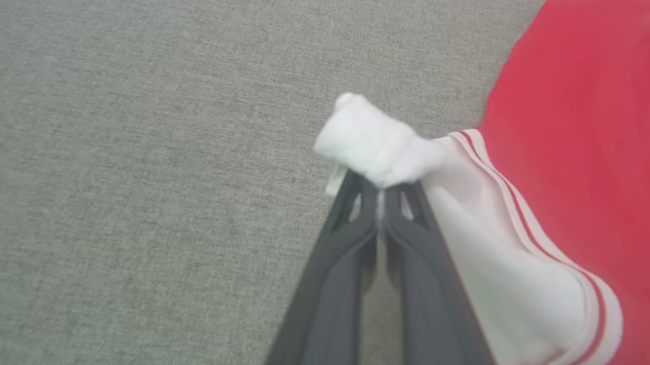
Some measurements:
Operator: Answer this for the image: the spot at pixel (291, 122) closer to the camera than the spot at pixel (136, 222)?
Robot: no
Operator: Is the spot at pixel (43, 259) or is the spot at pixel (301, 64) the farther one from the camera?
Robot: the spot at pixel (301, 64)
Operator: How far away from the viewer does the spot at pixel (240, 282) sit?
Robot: ~6.9 inches
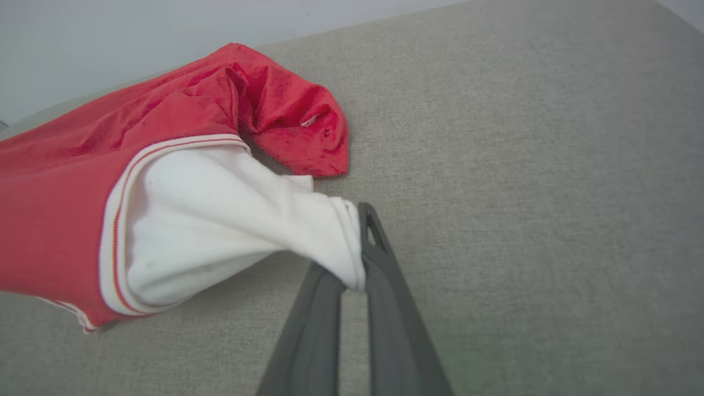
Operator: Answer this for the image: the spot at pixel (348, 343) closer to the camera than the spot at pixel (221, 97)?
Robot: yes
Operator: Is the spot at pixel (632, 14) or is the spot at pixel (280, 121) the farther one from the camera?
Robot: the spot at pixel (632, 14)
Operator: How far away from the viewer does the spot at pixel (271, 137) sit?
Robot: ~7.6 inches
